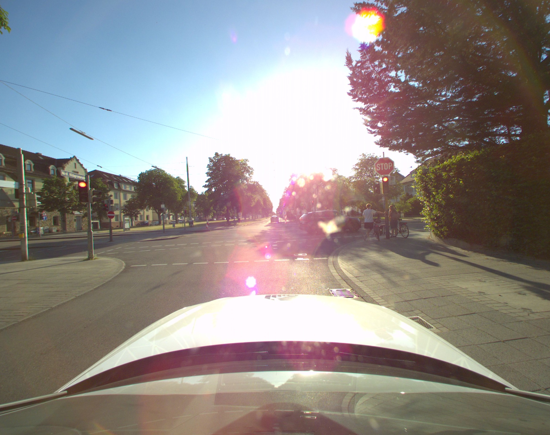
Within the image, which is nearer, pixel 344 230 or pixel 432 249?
pixel 432 249

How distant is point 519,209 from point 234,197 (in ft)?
115

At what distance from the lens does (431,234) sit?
29.4ft

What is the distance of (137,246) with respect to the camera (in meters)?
12.1

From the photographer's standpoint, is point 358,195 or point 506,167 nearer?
point 506,167

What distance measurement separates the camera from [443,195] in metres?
7.02

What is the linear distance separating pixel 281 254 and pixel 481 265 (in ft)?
18.5

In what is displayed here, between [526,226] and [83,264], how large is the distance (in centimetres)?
1291

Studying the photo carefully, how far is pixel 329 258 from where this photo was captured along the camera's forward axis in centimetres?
704

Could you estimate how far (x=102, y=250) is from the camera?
37.9ft

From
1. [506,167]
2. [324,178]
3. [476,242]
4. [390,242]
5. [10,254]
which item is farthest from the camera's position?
[324,178]

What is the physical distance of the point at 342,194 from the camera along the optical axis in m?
36.3

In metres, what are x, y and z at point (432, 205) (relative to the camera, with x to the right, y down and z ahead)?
(5.96, -0.41, 8.00)

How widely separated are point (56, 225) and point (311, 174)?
5466 cm

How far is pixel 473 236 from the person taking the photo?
6.35 meters

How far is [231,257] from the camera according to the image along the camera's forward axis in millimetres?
7789

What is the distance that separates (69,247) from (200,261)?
1223 centimetres

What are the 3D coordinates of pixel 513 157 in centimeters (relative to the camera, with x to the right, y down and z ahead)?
(552, -137, 485)

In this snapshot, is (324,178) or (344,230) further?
(324,178)

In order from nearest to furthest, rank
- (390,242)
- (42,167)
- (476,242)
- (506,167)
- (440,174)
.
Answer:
1. (506,167)
2. (476,242)
3. (440,174)
4. (390,242)
5. (42,167)

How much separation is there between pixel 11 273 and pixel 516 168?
13617 millimetres

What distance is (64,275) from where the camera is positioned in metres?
5.63

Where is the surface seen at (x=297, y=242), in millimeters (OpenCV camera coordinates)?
(1003, 1395, 11161)
